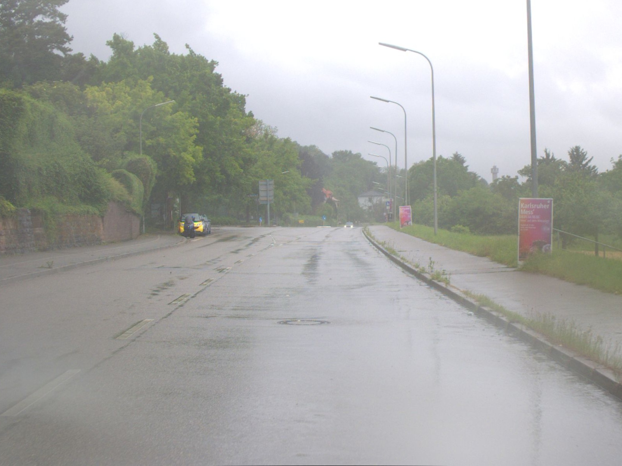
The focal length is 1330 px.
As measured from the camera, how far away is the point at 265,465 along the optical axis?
814 centimetres

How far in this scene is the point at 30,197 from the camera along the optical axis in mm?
47865

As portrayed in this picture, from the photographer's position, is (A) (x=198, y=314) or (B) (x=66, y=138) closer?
(A) (x=198, y=314)

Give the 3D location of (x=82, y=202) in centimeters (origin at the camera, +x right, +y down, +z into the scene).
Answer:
(-956, -128, 5594)

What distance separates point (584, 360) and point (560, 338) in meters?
1.85

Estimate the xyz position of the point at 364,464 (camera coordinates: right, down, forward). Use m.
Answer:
(0.33, 1.41, 8.17)

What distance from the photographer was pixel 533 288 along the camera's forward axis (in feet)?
77.8

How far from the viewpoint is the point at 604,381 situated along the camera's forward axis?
38.8 feet

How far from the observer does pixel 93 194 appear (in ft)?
190

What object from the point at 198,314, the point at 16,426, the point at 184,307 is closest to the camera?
the point at 16,426

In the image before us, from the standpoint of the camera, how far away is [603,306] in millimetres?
18959

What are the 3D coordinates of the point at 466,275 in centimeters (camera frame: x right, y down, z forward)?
(335, 92, 2867)

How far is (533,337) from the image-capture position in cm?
1555

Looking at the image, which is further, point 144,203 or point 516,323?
point 144,203

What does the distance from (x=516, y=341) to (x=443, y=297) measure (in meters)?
7.24

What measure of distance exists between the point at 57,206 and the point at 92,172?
9283 mm

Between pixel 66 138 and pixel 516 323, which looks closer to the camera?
pixel 516 323

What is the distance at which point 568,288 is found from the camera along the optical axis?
23.1 meters

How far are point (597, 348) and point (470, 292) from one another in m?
10.7

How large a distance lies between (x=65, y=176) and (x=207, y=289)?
89.7 feet

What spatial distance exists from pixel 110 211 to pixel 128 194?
273 centimetres

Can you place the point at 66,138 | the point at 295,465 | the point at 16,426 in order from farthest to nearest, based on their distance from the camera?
the point at 66,138, the point at 16,426, the point at 295,465

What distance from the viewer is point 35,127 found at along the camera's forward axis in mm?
48378
